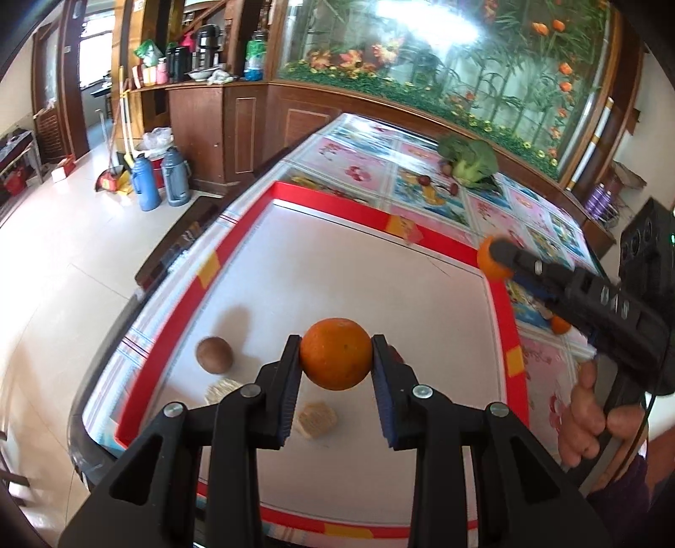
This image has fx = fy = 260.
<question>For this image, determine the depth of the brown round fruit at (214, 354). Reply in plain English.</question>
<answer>Relative to the camera, the brown round fruit at (214, 354) sits at a depth of 0.134 meters.</answer>
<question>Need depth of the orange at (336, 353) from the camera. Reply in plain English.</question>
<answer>From the viewpoint of this photo, the orange at (336, 353) is 0.098 meters away.</answer>
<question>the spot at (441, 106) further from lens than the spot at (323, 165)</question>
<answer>yes</answer>
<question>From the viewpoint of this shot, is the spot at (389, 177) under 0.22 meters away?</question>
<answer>no</answer>
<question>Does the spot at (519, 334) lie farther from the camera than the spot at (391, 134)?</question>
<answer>no</answer>
